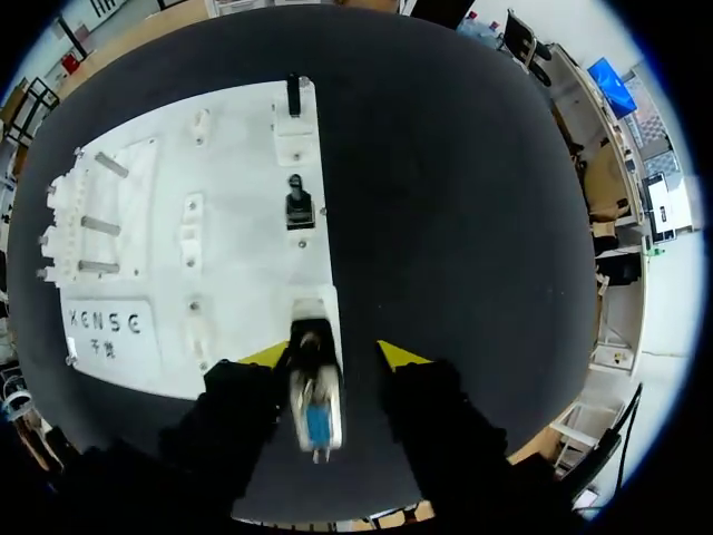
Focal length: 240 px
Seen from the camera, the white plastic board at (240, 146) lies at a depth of 15 cm.
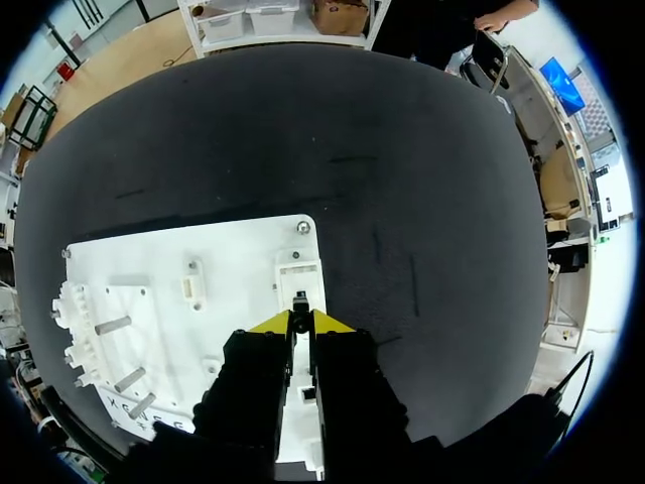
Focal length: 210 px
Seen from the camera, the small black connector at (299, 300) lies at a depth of 11 cm.
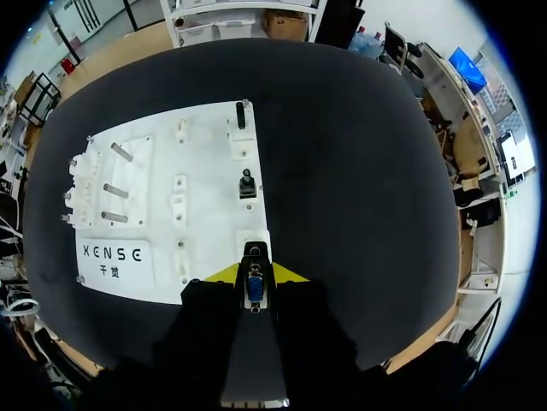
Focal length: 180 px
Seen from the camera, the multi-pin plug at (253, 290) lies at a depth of 9 cm.
